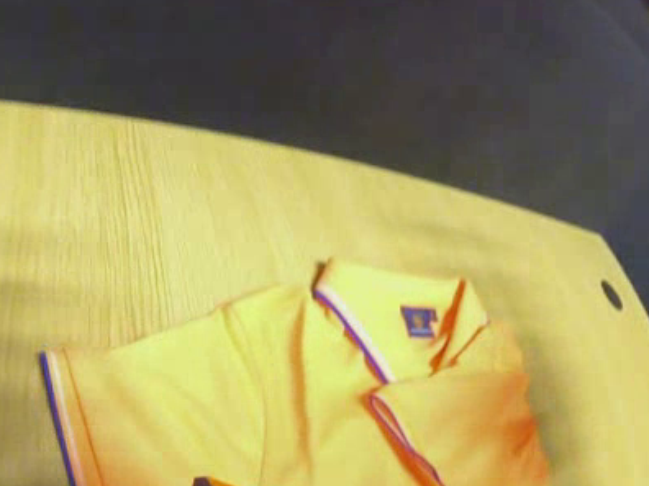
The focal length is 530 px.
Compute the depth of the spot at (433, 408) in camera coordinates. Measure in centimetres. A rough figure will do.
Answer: 35 cm
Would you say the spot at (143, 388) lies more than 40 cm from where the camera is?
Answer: nope
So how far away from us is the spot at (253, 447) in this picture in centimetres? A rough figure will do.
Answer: 28 cm
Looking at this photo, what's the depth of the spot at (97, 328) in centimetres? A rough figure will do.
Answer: 27 cm
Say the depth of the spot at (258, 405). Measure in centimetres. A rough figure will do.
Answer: 30 cm
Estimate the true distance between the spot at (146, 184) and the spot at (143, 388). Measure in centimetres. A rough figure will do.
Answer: 19 cm
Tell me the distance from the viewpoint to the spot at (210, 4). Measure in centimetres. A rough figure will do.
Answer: 35 cm
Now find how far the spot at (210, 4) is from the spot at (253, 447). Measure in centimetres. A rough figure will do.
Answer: 34 cm
